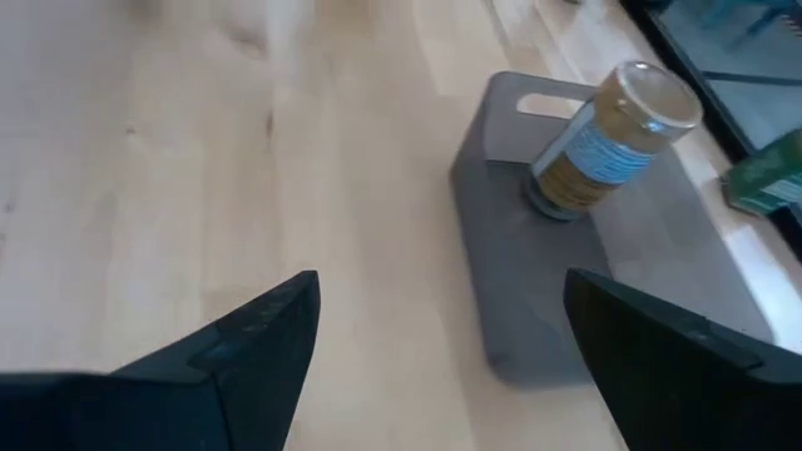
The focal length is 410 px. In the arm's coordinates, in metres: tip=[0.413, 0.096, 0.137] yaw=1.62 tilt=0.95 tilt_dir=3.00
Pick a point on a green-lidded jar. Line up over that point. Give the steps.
Green-lidded jar: at (761, 183)
Spot straight below the gripper: (355, 392)
Offset right in the picture ≈ 0.365 m
Offset up in the picture ≈ 0.192 m
Picture right, in the arm's axes = (cos(yaw), sin(yaw)) = (cos(1.62), sin(1.62)) = (-0.049, 0.999)
Picture up, in the arm's axes = (-sin(yaw), cos(yaw)) = (-0.999, -0.049)
Move = offset right × picture right + offset up × picture up = 0.365 × (-0.049, 0.999) + 0.192 × (-0.999, -0.049) = (-0.210, 0.355) m
New position = tip + move = (0.413, 0.096) + (-0.210, 0.355) = (0.203, 0.451) m
Distance to move = √((-0.210)² + 0.355²) = 0.412 m
Already lined up (within 0.02 m)? 0.412 ≥ 0.02, so no
